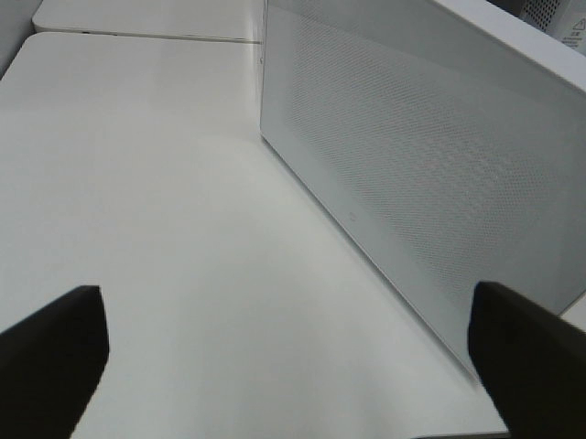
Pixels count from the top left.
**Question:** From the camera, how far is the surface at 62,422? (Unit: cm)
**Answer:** 9.9 centimeters.

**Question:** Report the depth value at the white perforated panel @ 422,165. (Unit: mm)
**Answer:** 323 millimeters.

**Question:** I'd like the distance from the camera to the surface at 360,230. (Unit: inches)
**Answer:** 17.0 inches.

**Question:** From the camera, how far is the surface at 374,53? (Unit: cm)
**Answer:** 32.5 centimeters.

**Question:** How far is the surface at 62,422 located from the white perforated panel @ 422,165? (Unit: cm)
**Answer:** 27.5 centimeters.

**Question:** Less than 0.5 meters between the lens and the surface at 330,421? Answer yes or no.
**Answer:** Yes.

